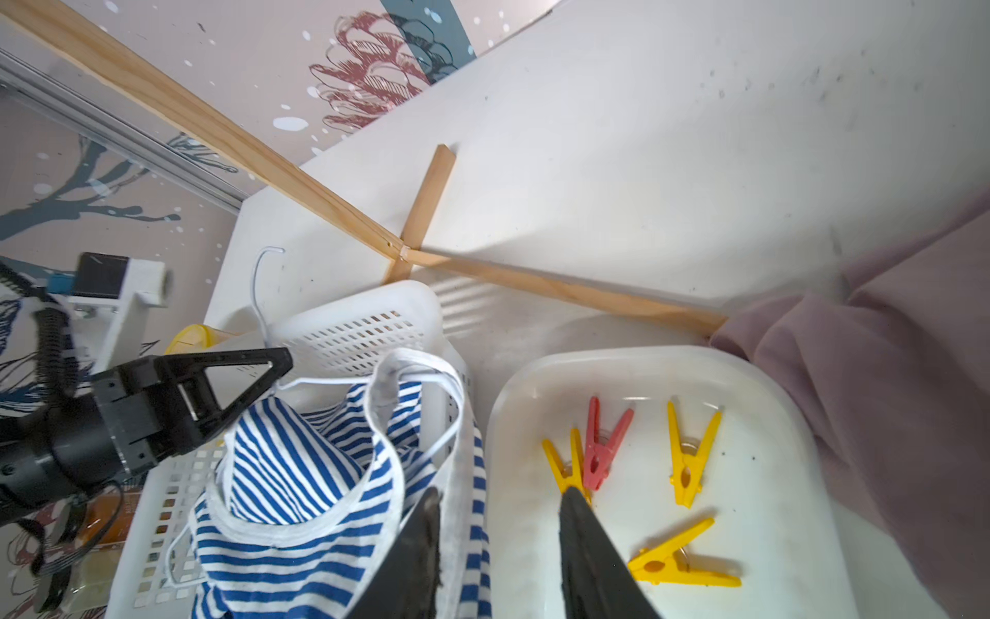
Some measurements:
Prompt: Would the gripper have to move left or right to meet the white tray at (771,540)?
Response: Right.

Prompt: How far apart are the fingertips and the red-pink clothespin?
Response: 16.1 cm.

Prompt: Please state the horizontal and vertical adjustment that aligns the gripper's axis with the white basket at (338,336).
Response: Left 13.8 cm and down 6.8 cm.

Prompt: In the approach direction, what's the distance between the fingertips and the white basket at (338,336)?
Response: 19.3 cm.

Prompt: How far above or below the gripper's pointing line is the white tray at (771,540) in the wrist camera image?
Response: Down 9.8 cm.

